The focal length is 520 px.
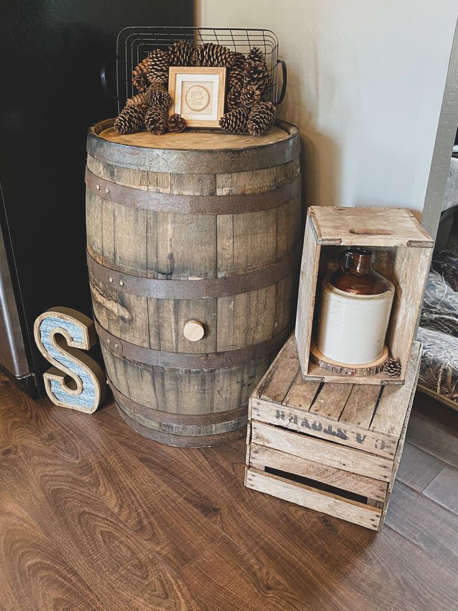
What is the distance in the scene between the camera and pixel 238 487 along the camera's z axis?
1.46m

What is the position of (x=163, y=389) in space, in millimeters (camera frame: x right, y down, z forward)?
(-187, 241, 1505)

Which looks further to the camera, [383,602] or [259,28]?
[259,28]

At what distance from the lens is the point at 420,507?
1.40m

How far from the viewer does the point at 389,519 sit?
1370mm

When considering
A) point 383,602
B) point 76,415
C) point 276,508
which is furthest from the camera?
point 76,415

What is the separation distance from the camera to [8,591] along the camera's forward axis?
47.1 inches

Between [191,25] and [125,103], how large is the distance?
1.26 feet

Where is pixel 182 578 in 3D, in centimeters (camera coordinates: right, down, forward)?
(-11, 64, 123)

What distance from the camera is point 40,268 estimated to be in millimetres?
1653

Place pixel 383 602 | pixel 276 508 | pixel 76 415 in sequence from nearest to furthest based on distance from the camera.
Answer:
pixel 383 602
pixel 276 508
pixel 76 415

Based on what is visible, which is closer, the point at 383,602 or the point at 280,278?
the point at 383,602

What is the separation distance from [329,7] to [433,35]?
12.3 inches

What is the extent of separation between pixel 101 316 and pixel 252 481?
64 centimetres

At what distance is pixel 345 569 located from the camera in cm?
125

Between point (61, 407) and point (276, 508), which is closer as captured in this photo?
point (276, 508)

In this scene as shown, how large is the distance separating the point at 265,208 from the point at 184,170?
0.75ft

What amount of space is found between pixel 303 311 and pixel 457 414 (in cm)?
72

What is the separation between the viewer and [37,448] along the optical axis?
1.59m

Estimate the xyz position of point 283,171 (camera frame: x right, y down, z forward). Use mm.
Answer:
(141, -346, 1354)

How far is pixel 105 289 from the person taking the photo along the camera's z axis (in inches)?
57.2

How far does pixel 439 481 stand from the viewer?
1483 millimetres

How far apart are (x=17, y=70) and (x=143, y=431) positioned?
43.1 inches
